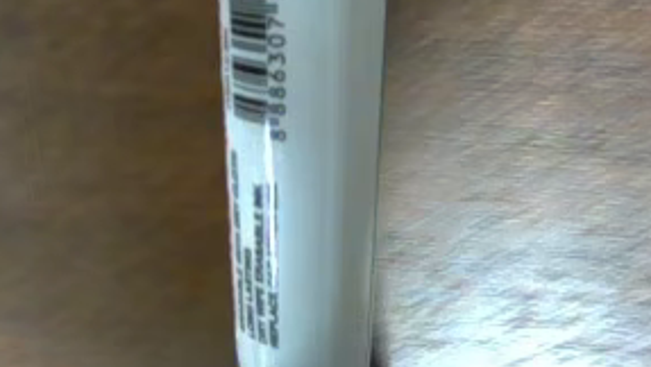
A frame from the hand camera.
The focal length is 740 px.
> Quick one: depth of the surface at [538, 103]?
81mm
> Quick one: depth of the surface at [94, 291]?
89mm
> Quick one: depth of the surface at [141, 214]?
85mm
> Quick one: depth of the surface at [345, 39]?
62mm
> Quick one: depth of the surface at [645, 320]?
93mm
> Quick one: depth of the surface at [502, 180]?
85mm
